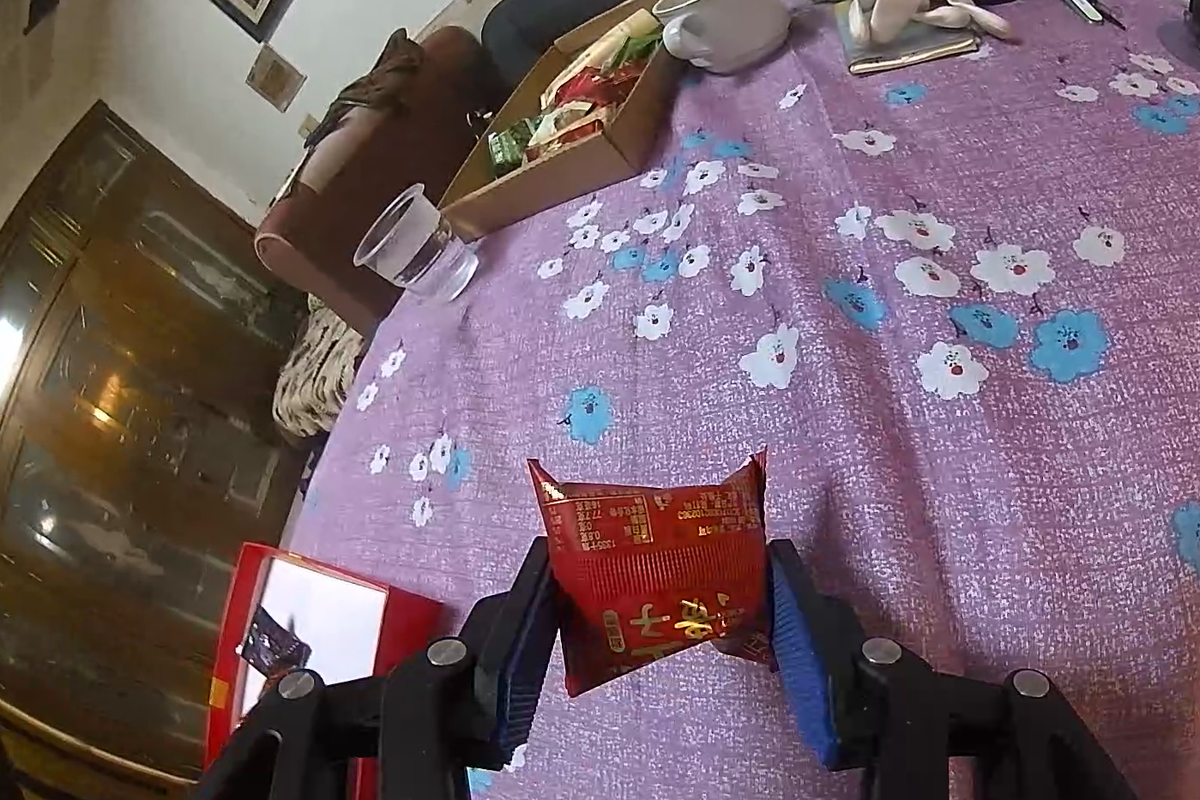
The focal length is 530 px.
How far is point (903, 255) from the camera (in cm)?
16.4
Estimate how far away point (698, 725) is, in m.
0.13
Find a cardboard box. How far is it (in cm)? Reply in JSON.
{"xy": [481, 202], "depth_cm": 35.1}
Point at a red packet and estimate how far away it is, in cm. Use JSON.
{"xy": [657, 569], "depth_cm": 10.2}
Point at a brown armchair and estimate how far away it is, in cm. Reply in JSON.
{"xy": [400, 129], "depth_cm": 115.1}
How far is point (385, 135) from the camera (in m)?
1.12
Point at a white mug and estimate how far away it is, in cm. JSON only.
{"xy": [724, 20], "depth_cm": 26.6}
